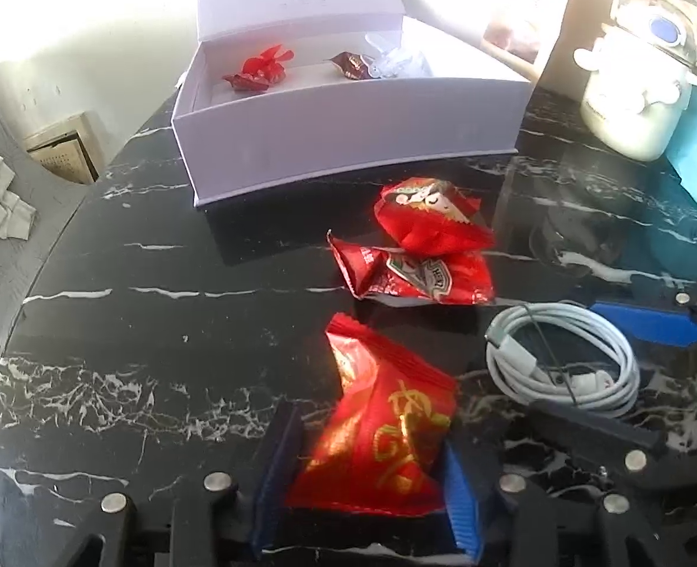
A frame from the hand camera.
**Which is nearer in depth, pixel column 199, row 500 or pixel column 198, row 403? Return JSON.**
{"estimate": "pixel column 199, row 500"}

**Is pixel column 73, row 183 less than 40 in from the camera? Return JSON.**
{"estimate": true}

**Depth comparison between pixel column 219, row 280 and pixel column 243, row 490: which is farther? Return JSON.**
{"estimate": "pixel column 219, row 280"}

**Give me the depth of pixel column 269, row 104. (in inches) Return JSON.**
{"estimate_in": 6.7}

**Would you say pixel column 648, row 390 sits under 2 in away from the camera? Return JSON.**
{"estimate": false}

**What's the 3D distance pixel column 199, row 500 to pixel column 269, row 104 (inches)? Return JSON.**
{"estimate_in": 6.9}

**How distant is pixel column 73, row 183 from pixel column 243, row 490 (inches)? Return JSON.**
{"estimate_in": 37.3}

